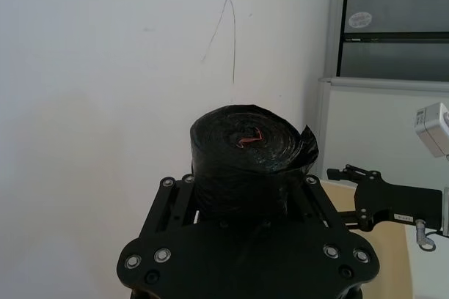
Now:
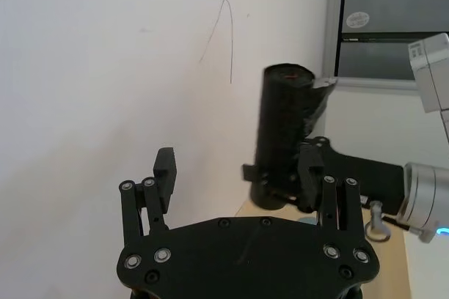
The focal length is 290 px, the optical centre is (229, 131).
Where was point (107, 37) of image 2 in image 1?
[111, 35]
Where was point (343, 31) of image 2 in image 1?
[346, 31]
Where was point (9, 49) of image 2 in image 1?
[15, 47]
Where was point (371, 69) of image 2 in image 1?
[373, 70]
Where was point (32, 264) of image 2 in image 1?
[36, 260]
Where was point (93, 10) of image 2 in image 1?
[97, 9]
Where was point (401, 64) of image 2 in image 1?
[404, 64]
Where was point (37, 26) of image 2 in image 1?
[42, 24]
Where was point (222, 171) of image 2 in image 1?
hidden
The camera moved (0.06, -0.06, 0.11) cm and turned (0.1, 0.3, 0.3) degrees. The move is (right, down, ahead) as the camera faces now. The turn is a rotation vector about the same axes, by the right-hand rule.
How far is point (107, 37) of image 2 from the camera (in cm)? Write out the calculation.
Same point in image 1: (111, 35)
Lens distortion: small
Corrected for the turn = (111, 35) rotated by (-0.1, -0.3, -0.3) degrees = (109, 36)
Shift in x = 109 - 107 = 2 px, too small to triangulate
Depth by eye ≈ 20.7 cm
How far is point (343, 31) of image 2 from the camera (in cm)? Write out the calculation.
Same point in image 1: (346, 31)
Lens distortion: small
Corrected for the turn = (346, 31) rotated by (-0.1, -0.3, -0.3) degrees = (344, 31)
Shift in x = 344 - 343 = 1 px, too small to triangulate
Depth by eye ≈ 136.6 cm
